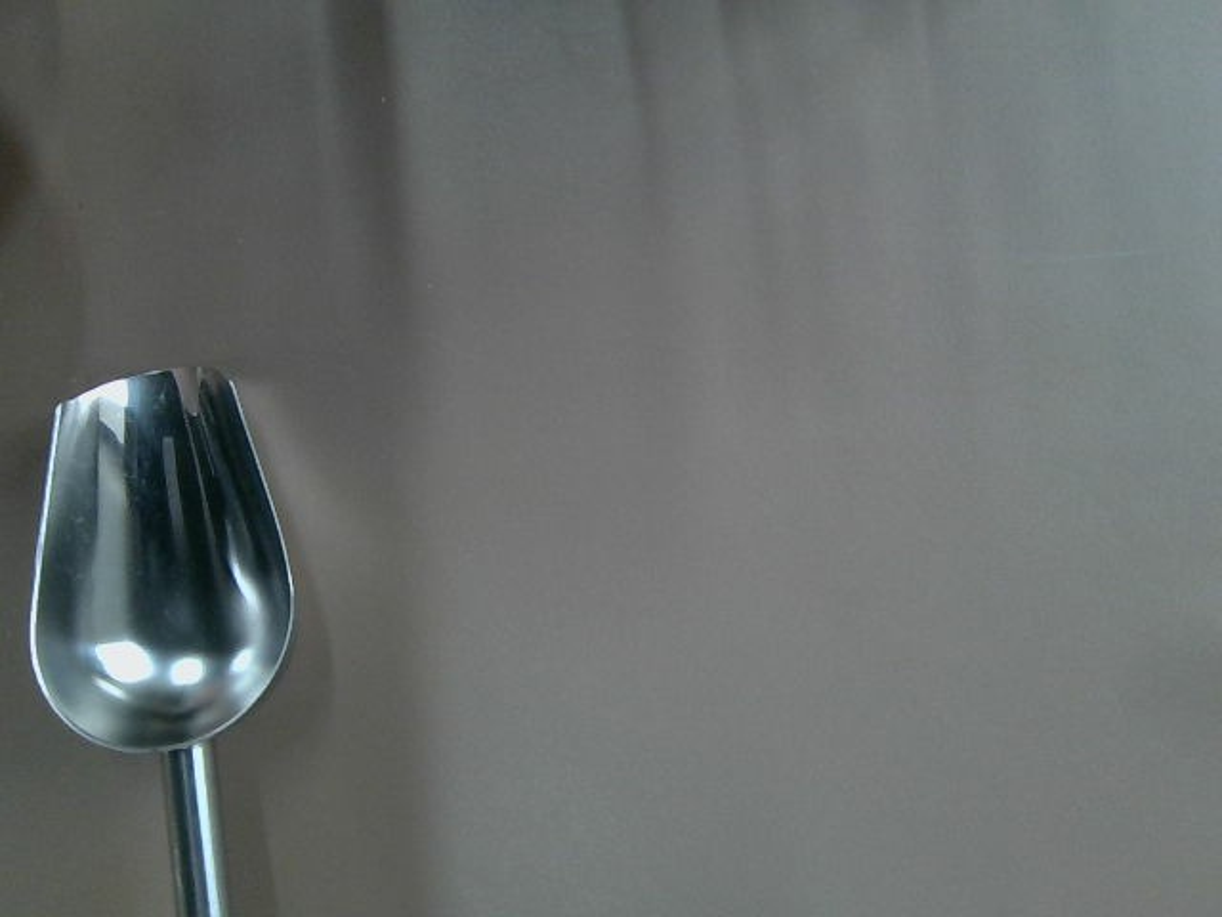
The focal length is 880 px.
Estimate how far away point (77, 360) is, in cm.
36.7
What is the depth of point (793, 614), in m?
0.378
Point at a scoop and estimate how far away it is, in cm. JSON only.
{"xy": [163, 585], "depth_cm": 34.2}
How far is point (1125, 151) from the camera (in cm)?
38.4
